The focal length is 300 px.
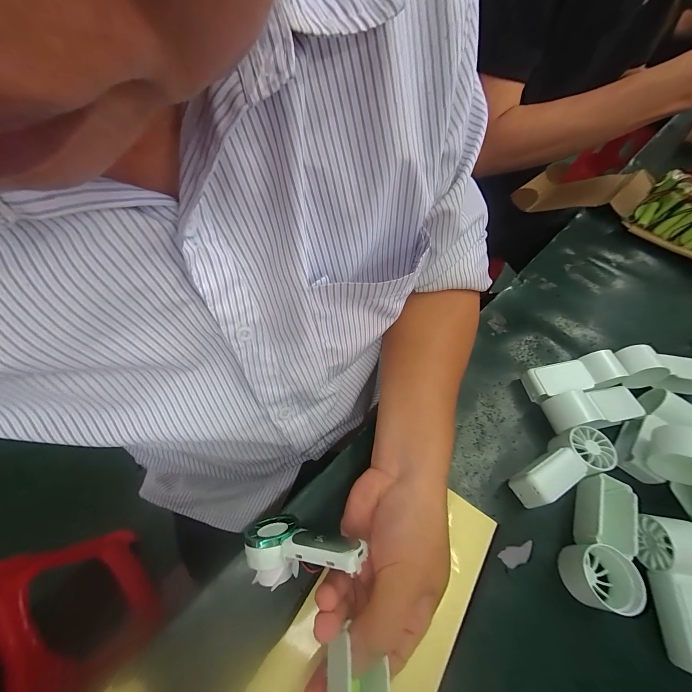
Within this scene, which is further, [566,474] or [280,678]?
[566,474]

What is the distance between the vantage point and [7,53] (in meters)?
0.07

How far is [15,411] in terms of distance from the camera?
0.18 metres

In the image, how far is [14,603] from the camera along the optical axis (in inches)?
18.44

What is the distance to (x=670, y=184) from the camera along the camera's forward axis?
0.50 m

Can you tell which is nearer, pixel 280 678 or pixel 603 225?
pixel 280 678

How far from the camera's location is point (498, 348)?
0.35 metres

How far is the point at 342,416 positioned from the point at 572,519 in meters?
0.21

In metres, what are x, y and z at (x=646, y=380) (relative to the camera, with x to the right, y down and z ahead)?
(0.326, 0.037, 0.324)

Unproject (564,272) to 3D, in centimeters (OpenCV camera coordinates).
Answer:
(31.6, -10.6, 43.0)

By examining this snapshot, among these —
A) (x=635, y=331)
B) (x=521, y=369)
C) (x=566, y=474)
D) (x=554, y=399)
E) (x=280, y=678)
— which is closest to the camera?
(x=280, y=678)

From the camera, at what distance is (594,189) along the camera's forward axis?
579mm

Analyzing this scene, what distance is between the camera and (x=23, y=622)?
458mm

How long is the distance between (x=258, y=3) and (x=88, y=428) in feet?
0.78

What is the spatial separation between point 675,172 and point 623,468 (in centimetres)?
56.9

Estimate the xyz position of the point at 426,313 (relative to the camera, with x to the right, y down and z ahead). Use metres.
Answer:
(0.075, -0.030, 0.279)

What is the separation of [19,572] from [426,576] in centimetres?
73.3

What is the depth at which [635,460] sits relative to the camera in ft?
0.86

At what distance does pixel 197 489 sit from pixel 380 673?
292mm

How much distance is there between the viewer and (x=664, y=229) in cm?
46.7

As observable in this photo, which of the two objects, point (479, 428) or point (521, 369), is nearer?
point (479, 428)

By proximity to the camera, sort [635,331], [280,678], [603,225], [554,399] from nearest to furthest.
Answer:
[280,678] < [554,399] < [635,331] < [603,225]

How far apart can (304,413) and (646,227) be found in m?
0.62
